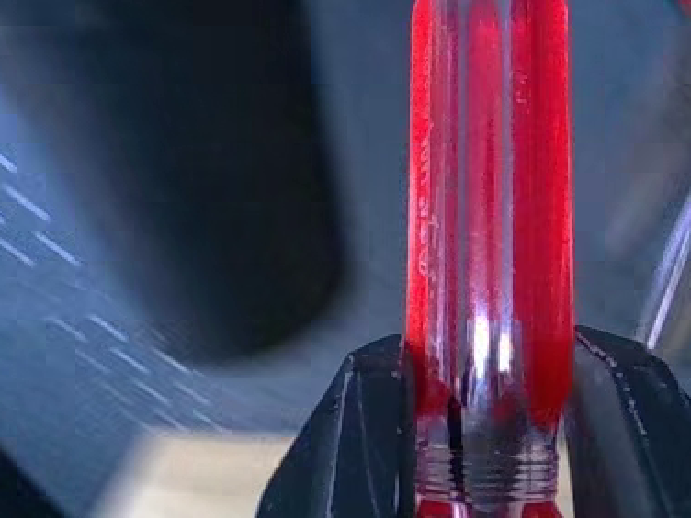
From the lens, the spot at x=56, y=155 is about 0.171 m away.
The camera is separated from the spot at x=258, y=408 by 0.387 m.
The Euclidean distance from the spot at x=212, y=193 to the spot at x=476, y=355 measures 0.093 m.
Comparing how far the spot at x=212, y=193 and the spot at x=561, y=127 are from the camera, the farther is the spot at x=212, y=193.
